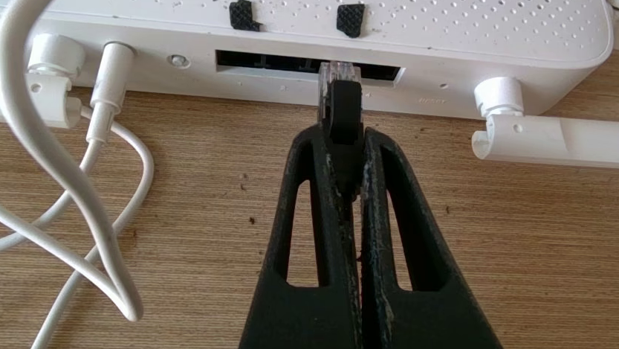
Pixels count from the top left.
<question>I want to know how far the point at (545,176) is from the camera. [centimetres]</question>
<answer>Around 17.8 cm</answer>
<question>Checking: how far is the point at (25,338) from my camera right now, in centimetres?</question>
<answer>Around 13.4 cm</answer>
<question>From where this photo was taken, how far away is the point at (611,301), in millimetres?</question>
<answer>Around 163 mm</answer>
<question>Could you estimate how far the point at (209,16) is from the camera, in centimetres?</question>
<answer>Around 13.6 cm</answer>
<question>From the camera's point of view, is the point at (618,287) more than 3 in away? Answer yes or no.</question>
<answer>Yes</answer>
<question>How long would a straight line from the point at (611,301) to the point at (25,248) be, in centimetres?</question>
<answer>Around 18.9 cm</answer>
